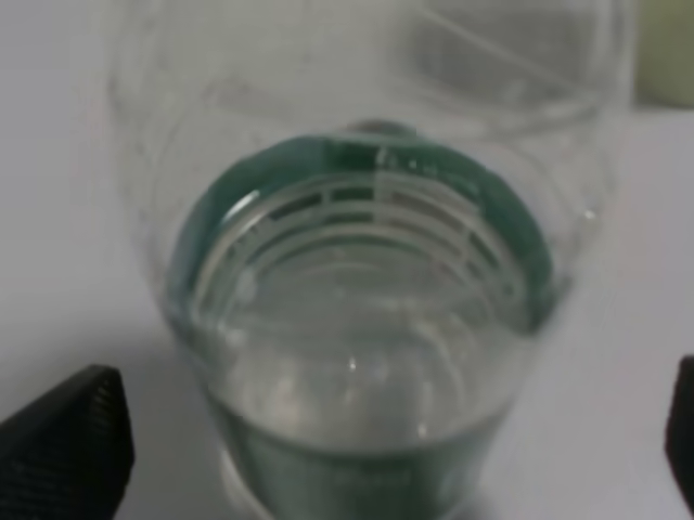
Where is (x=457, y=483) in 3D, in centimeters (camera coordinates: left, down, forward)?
(-2.3, 5.0, 15.0)

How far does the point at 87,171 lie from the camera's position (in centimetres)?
20.5

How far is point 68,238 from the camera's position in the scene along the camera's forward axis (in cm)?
18.6

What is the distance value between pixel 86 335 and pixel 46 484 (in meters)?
0.088

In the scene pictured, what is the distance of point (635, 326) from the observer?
0.589 ft

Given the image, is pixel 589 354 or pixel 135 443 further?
pixel 589 354

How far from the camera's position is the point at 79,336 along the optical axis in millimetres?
166

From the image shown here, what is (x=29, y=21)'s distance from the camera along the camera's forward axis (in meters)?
0.249

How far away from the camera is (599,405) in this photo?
16.3cm

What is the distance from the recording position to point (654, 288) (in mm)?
189

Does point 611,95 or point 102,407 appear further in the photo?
point 611,95

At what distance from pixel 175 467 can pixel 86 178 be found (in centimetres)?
12.1

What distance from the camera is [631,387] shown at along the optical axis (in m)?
0.107

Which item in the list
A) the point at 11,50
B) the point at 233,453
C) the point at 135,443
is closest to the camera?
the point at 135,443

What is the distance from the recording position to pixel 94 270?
0.180 meters

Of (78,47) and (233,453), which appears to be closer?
(233,453)

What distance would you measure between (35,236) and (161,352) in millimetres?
54

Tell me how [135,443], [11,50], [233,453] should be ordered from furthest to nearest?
[11,50]
[233,453]
[135,443]

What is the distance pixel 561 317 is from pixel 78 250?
13.4 centimetres

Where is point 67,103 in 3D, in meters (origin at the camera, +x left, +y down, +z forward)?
(0.096, -0.054, 0.224)

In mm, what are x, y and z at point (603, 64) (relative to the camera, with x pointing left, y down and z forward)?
(-99, -79, 262)

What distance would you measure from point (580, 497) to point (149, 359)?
10.6 centimetres

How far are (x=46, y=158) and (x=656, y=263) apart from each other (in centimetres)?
18.8
